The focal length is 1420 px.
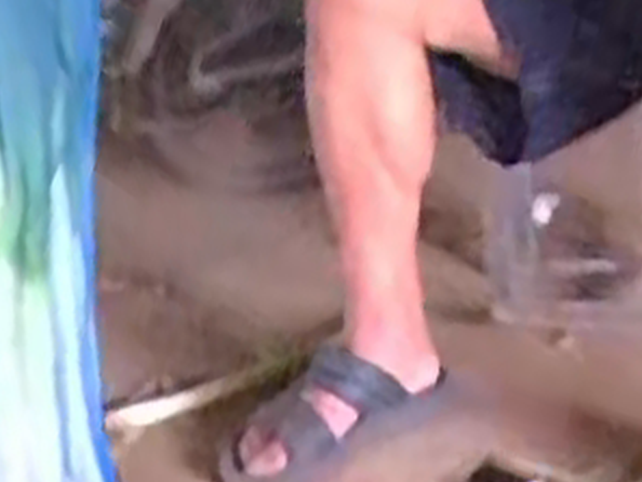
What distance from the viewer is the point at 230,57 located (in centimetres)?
261.8

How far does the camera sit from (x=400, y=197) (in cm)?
147.1

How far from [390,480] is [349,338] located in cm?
22.2

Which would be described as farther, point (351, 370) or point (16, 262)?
point (351, 370)

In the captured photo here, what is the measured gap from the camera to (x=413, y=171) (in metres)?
1.462

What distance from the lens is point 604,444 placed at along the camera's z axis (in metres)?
1.490

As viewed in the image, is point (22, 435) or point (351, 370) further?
point (351, 370)

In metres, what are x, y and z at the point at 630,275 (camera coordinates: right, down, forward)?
(0.400, 0.045, 1.877)

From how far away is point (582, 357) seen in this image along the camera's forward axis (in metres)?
1.674

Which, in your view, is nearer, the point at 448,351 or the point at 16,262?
the point at 16,262

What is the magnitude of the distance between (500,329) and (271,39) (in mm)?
1003

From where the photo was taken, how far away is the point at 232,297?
6.712 ft

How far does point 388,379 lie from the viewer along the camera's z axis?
1451 millimetres

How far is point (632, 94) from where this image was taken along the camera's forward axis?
1.472 metres

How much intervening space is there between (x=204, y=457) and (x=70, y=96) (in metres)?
0.580

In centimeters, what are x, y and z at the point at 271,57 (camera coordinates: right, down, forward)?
(-9.0, -33.0, 255.5)

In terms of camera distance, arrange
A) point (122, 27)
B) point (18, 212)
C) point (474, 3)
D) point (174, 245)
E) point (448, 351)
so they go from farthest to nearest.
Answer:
point (122, 27), point (174, 245), point (448, 351), point (474, 3), point (18, 212)

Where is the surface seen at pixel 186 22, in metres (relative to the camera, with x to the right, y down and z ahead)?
(-0.246, -0.401, 2.603)

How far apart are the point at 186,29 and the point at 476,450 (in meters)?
1.378

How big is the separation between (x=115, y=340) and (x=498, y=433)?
437 mm

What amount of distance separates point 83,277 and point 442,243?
1045 mm

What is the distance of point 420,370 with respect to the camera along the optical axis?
149.2 centimetres

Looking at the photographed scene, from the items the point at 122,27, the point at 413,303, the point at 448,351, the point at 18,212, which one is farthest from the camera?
the point at 122,27
